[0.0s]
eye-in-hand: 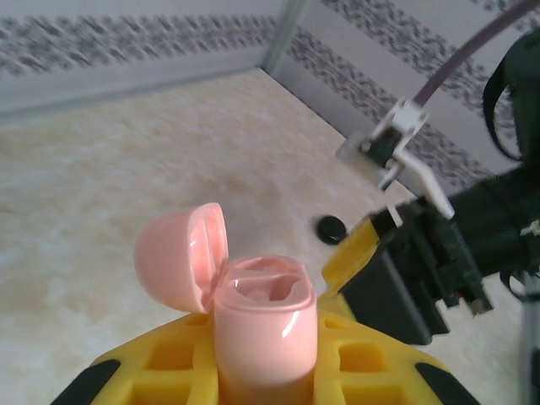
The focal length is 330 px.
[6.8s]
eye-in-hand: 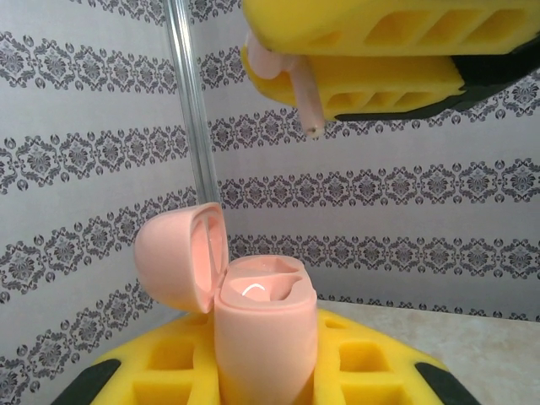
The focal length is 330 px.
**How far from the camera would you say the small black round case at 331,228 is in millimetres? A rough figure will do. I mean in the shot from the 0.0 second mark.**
Approx. 484 millimeters.

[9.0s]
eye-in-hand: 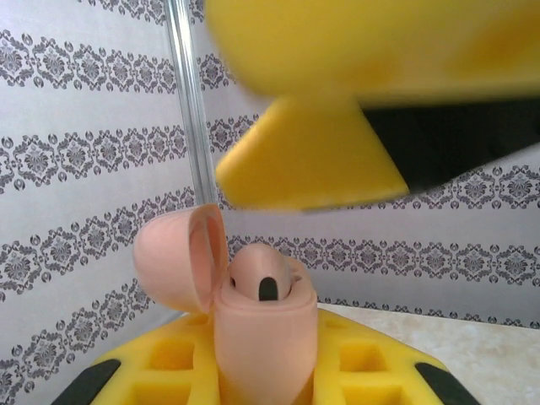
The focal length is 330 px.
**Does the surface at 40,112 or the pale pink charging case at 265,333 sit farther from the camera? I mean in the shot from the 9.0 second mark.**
The surface at 40,112.

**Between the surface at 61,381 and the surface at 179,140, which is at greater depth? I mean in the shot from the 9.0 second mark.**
The surface at 179,140.

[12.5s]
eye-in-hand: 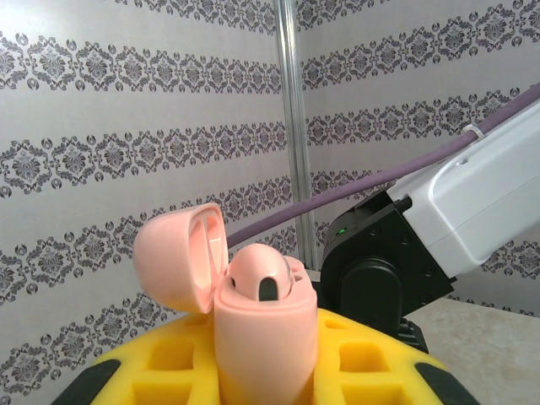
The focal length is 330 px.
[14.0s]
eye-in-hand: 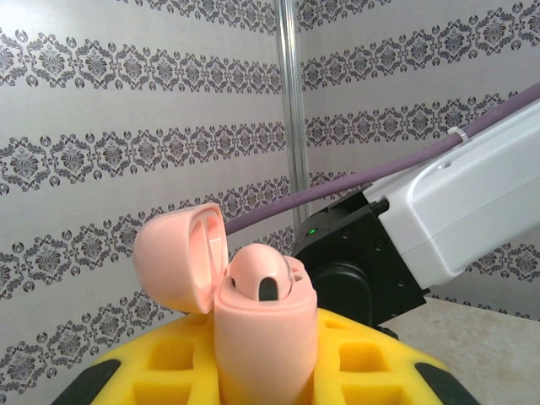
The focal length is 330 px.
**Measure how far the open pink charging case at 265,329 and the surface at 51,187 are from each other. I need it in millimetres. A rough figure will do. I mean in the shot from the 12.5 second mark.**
Approx. 504 millimeters.

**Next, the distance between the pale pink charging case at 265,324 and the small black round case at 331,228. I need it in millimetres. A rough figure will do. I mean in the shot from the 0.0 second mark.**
Approx. 438 millimeters.

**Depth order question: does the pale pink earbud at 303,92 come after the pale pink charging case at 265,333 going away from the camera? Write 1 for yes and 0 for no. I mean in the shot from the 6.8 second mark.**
1

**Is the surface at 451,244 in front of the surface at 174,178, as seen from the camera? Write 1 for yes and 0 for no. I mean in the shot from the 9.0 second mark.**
1

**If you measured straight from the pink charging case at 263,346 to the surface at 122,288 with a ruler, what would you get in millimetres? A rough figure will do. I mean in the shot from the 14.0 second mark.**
Approx. 551 millimeters.

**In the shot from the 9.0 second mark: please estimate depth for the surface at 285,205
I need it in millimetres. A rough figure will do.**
Approx. 106 millimeters.

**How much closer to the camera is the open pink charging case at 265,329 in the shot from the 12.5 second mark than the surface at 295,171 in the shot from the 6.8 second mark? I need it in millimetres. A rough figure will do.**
621 millimeters.

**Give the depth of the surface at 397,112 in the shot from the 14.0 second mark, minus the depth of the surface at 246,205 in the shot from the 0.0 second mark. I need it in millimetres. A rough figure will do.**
208 millimeters.

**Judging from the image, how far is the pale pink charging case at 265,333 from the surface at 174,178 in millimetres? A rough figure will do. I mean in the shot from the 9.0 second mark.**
Approx. 678 millimeters.

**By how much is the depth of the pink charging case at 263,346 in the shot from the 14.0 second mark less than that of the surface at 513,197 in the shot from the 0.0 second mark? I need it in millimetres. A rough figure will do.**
137 millimeters.

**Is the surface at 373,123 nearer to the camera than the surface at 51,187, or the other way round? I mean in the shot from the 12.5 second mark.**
The surface at 51,187.

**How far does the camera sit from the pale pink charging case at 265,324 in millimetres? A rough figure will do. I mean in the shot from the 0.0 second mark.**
Approx. 57 millimeters.

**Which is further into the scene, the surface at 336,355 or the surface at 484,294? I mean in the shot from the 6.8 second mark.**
The surface at 484,294.

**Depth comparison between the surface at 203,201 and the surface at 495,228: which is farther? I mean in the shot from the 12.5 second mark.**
The surface at 203,201.

